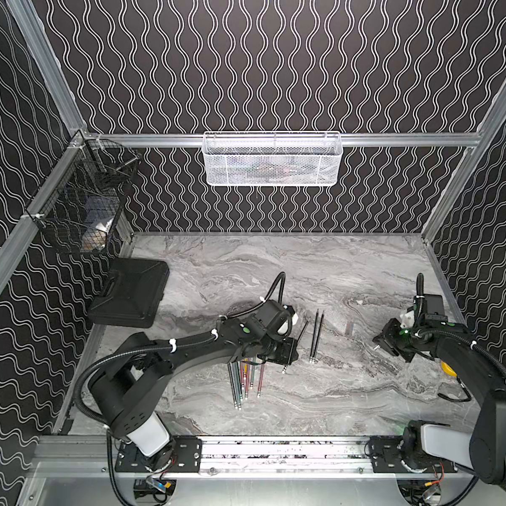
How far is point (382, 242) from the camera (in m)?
1.209
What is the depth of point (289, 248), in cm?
118.8
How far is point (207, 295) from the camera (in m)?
1.057
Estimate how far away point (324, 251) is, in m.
1.183
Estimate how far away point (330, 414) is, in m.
0.823
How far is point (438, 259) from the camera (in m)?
1.212
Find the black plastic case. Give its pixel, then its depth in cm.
(135, 286), 100.5 cm
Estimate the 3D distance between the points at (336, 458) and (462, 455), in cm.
32.9
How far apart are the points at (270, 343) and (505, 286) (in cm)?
67.3
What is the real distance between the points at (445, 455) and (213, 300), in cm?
72.1
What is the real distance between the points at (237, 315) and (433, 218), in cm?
90.5
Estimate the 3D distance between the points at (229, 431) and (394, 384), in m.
0.465
